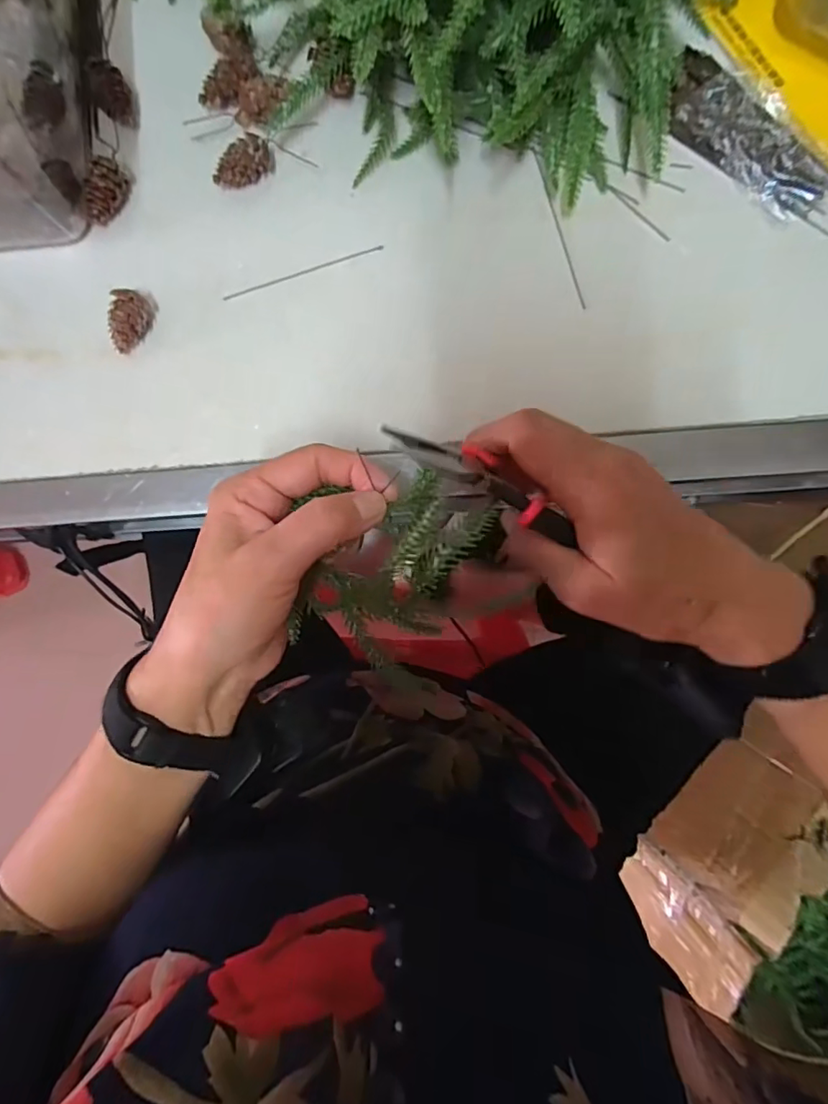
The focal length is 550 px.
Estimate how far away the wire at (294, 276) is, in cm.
33.2
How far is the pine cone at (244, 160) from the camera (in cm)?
32.4
